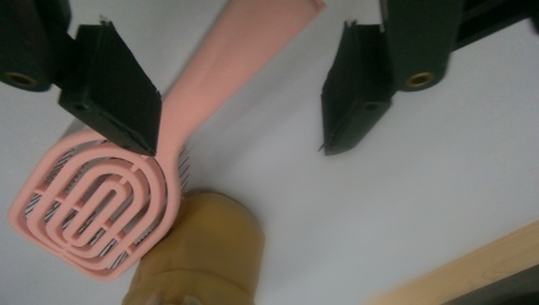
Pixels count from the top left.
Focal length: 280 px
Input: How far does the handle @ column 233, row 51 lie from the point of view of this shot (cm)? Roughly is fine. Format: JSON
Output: {"value_cm": 12}
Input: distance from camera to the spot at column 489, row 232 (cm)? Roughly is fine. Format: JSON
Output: {"value_cm": 21}
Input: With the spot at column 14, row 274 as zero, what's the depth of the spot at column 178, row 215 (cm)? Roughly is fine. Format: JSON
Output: {"value_cm": -6}
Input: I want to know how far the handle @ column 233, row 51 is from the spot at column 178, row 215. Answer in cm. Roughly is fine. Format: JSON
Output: {"value_cm": 10}
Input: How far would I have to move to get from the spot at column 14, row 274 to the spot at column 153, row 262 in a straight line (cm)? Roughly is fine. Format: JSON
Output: {"value_cm": 17}
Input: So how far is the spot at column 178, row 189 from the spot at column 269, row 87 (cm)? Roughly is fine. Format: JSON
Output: {"value_cm": 8}
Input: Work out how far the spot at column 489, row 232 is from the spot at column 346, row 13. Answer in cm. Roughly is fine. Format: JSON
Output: {"value_cm": 20}
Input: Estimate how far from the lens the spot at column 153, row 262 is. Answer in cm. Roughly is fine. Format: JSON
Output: {"value_cm": 15}
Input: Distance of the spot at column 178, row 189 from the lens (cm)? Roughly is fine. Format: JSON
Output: {"value_cm": 15}
